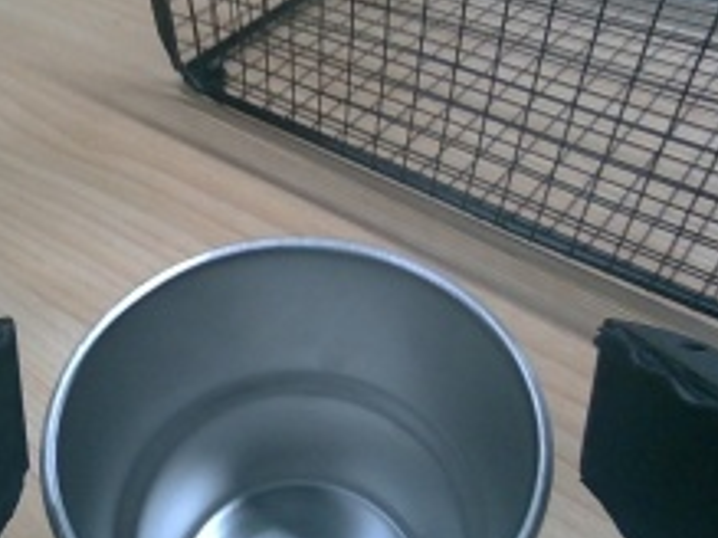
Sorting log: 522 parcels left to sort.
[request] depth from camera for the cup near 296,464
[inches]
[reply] 6.8 inches
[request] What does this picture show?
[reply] It shows an empty metal cup between two dark gripper fingers, with a black wire basket behind it on a wood-grain surface.
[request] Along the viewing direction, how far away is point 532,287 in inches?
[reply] 9.7 inches
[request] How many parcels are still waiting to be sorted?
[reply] There are 522 parcels left to sort.
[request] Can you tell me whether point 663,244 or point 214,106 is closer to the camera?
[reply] point 663,244
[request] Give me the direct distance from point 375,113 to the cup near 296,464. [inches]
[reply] 7.1 inches
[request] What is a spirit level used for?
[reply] It is used to check whether a surface is level or upright.
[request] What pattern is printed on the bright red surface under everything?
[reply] It isn't red; it's light brown wood grain.
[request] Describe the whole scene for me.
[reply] A round, silver-grey metal cup is seen from above, open and empty, with a dark gripper finger on either side. Behind it sits a black wire mesh basket. Both rest on a light brown surface with a wood grain.
